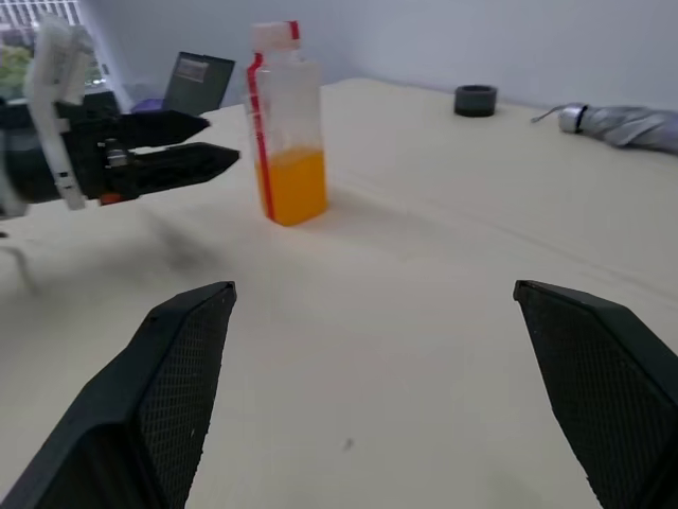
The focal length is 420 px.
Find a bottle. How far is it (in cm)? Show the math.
Location: (289, 118)
Opposite edges: (279, 23), (291, 225)
Size in the image = √((291 − 279)² + (225 − 23)²) = 202 px
Physical size ≈ 16.5 cm
Depth = focal length × physical size / size in the image = 420 × 16.5 / 202 = 34.3 cm
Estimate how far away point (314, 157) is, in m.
0.379
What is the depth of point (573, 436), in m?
0.079
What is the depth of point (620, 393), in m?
0.067
